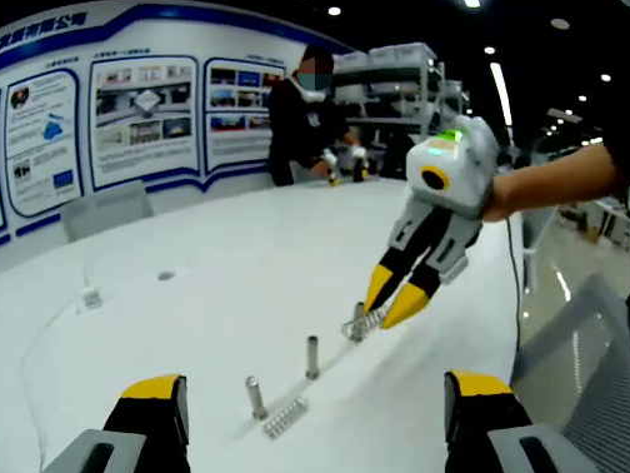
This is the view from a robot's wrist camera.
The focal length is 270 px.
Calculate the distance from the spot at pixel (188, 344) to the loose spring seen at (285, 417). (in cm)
Approximately 17.5 centimeters.
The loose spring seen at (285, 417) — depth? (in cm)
Depth: 21.9 centimeters.
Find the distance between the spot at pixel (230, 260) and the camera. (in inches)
The camera is 22.0 inches from the spot at pixel (230, 260).
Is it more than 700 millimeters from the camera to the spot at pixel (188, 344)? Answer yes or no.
No.
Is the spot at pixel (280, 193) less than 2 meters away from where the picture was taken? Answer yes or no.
Yes.
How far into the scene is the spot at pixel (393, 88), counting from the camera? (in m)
I'd say 3.131 meters.
